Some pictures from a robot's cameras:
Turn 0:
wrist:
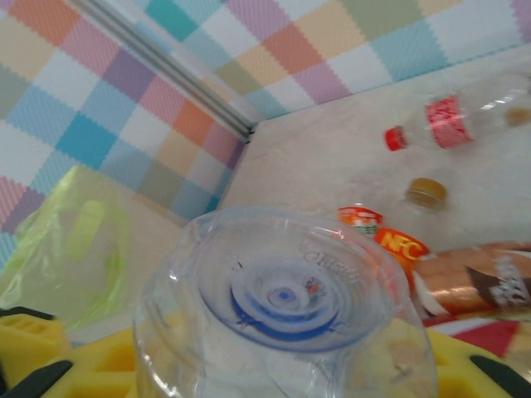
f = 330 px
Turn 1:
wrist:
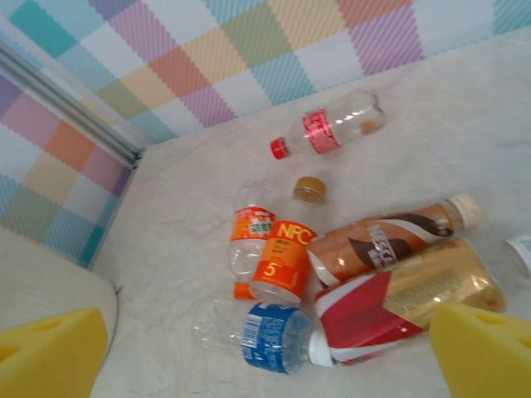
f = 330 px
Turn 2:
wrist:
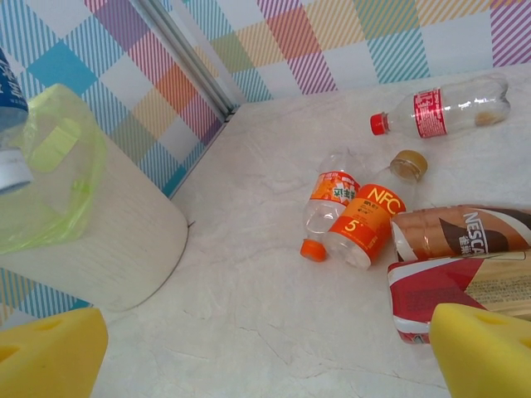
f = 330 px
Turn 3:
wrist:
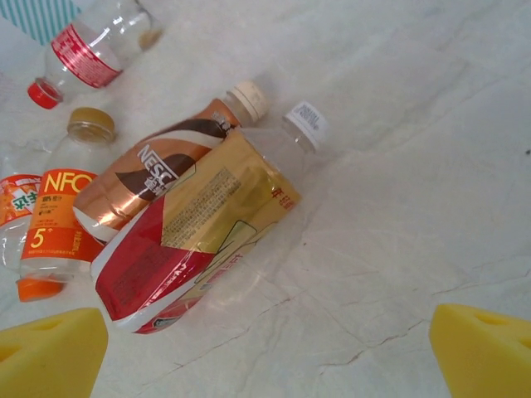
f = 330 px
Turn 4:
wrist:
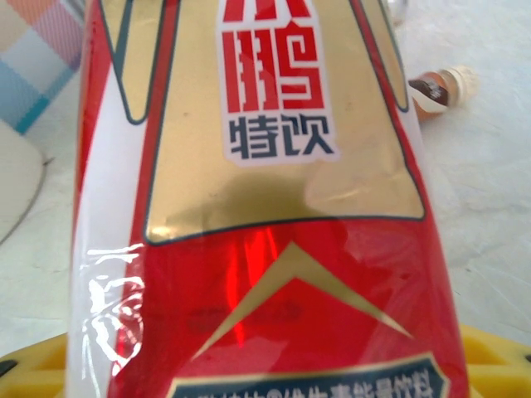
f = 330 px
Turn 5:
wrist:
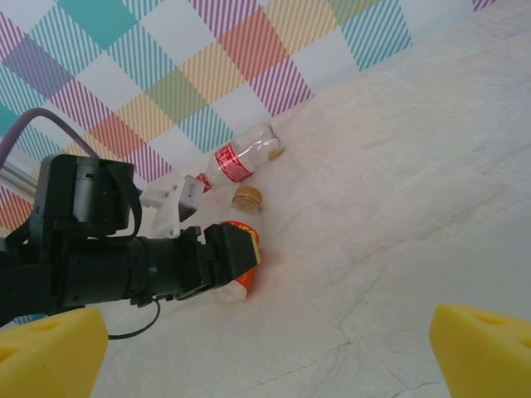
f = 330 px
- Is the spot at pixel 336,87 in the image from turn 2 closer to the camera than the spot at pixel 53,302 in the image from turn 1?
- No.
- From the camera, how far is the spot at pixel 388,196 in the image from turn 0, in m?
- 0.43 meters.
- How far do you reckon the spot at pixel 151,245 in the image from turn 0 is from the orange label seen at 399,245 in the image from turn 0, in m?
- 0.35 meters.
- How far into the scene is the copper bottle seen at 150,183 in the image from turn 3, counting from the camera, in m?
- 0.23 meters.
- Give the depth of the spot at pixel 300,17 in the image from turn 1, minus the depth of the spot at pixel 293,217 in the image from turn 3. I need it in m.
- 0.23 meters.
